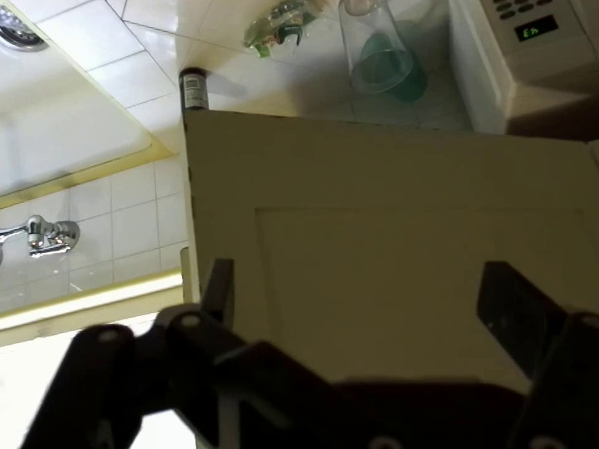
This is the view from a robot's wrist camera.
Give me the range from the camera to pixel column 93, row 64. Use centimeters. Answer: Roughly 68.3 centimeters from the viewpoint.
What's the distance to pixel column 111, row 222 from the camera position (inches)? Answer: Roughly 37.1 inches.
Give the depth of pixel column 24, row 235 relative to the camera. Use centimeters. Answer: Depth: 98.6 centimeters.
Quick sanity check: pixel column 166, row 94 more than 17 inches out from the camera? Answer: yes
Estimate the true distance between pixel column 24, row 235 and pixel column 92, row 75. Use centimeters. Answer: Approximately 47.9 centimeters.
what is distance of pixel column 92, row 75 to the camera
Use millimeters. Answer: It's about 705 millimeters away.
